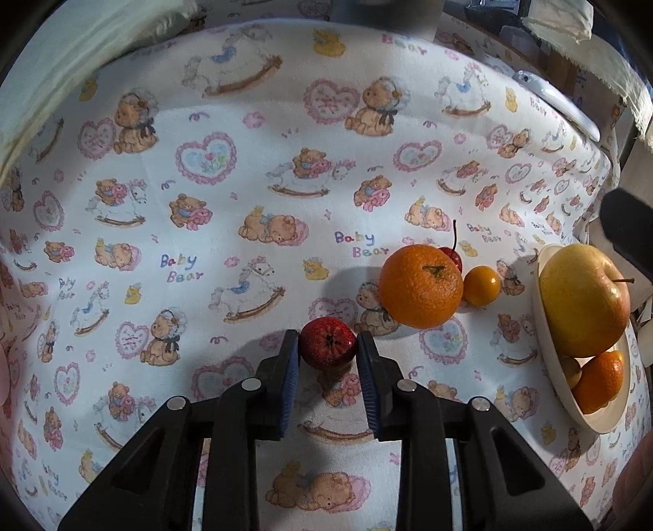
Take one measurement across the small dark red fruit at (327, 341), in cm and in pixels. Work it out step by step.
Real size ≈ 2.6 cm
Opposite edges: (327, 316), (327, 370)
Apparent size = 370 − 316 = 54 px
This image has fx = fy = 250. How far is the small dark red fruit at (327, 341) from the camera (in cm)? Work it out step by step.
Depth = focal length × real size / apparent size = 250 × 2.6 / 54 = 12.0 cm
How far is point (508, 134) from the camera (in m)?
0.132
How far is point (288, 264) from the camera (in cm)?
16.6
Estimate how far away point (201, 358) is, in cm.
12.2
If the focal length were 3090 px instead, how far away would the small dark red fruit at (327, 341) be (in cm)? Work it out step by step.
Depth = focal length × real size / apparent size = 3090 × 2.6 / 54 = 148.8 cm
